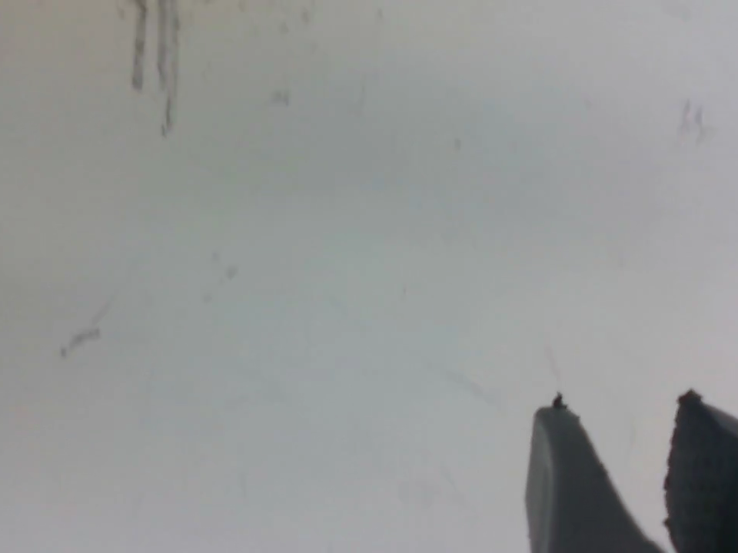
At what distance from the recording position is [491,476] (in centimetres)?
26.2

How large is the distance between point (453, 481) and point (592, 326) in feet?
0.260

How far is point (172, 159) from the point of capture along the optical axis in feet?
0.945

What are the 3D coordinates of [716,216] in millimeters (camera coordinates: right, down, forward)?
(133, -23, 276)

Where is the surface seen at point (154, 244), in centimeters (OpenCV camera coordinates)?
(-8.8, -1.3, 28.2)

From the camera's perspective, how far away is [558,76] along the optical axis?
0.944ft

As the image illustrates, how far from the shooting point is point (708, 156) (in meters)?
0.280

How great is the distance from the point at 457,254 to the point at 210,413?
11.5cm

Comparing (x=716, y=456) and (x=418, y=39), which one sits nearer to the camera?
(x=716, y=456)

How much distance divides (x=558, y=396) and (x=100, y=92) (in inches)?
8.84

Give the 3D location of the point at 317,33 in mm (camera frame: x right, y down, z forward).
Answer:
(-22, -102, 295)

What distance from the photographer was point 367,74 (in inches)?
11.46

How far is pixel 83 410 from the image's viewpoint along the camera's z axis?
27.1 cm

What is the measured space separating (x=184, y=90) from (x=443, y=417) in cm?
17.2

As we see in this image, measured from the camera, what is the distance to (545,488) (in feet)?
0.338

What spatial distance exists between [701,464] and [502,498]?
16.0 centimetres

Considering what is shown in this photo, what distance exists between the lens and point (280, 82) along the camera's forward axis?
29.2 centimetres

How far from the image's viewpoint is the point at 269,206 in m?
0.283

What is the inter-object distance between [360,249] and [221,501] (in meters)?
0.112
